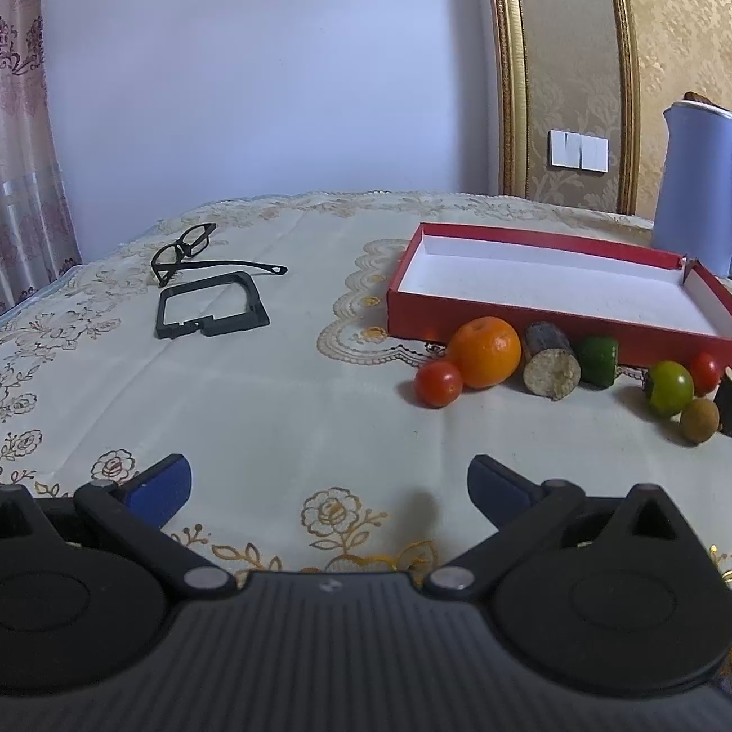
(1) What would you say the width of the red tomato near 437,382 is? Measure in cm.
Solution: 2.6
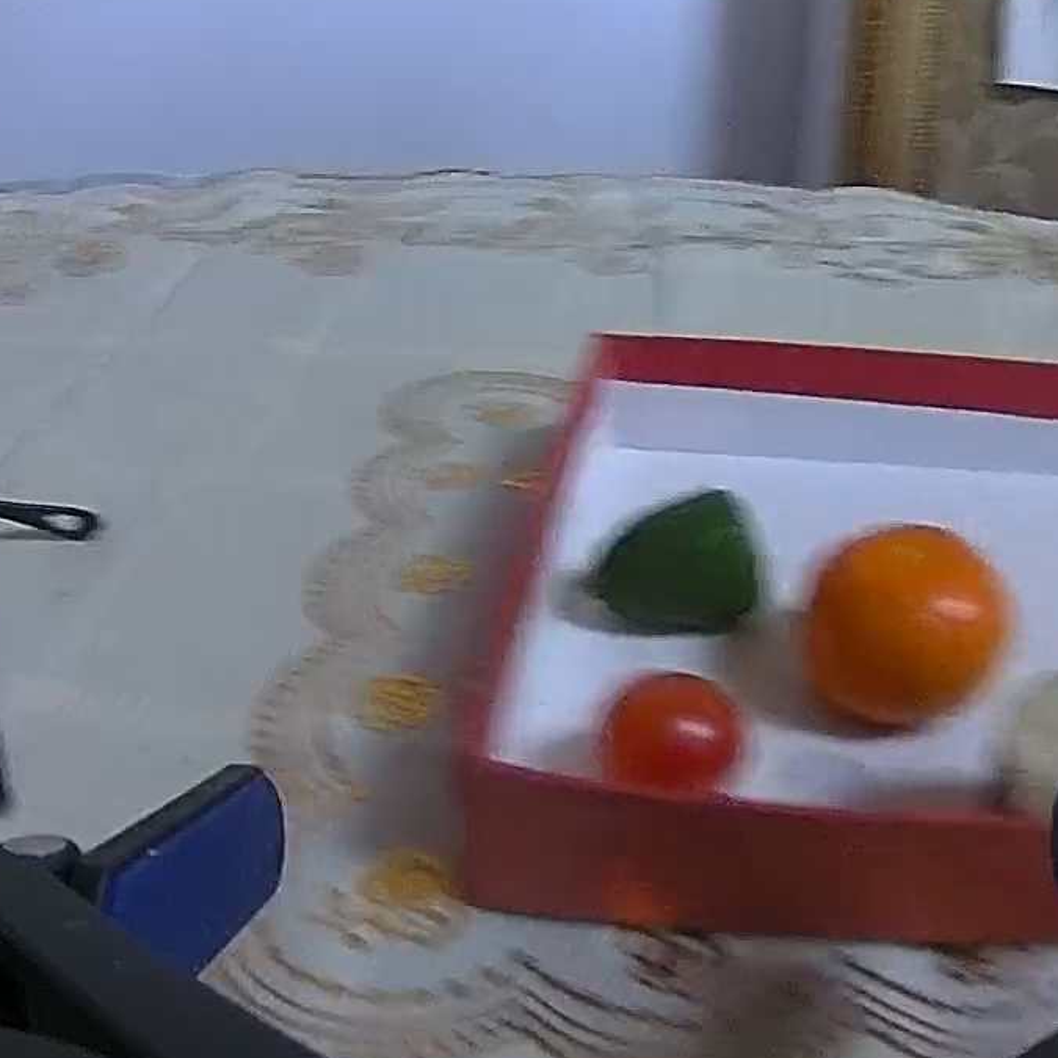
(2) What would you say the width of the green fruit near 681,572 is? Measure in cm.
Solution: 3.6
